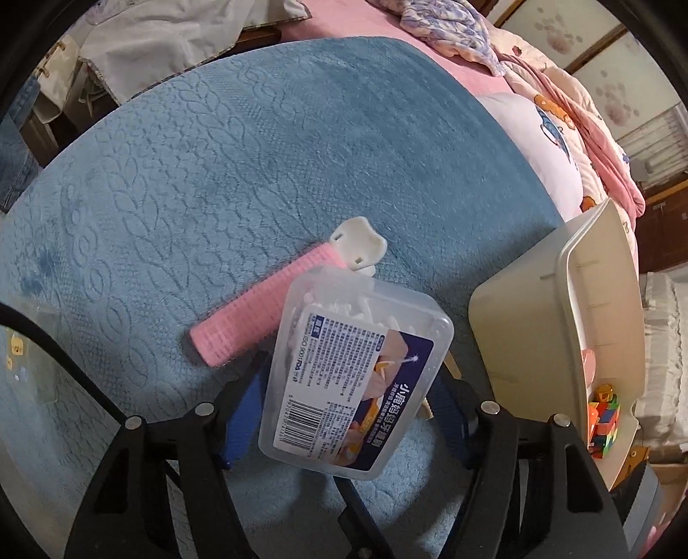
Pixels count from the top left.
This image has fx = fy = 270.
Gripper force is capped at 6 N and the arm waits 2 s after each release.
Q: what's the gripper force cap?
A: 6 N
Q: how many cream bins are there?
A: just one
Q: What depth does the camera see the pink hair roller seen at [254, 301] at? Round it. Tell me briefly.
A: I'd say 0.12 metres.
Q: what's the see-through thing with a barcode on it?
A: It's a clear plastic box with a printed label.
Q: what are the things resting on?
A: a blue textured cloth
